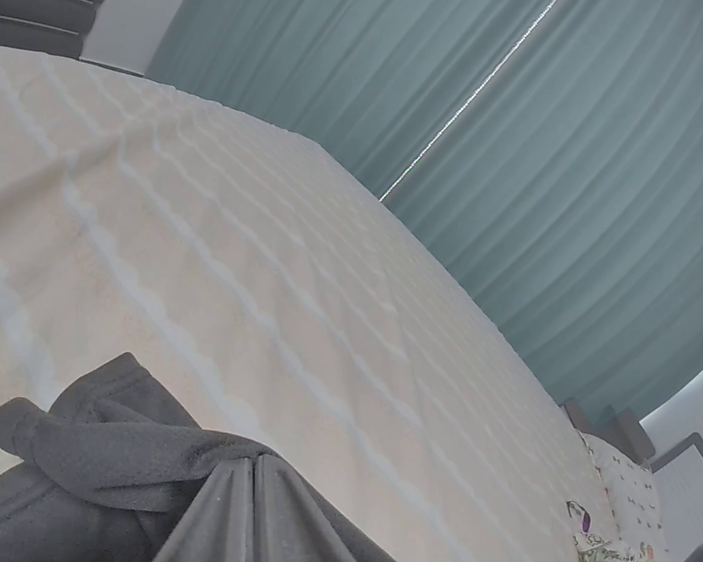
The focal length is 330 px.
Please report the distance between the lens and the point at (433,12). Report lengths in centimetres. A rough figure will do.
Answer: 125
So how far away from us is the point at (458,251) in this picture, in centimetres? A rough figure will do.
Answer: 145
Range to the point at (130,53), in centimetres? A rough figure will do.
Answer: 136
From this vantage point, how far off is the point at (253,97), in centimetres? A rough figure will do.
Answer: 151
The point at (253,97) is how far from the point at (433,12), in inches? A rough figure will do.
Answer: 37
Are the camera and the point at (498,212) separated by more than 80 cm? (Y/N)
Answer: Y.
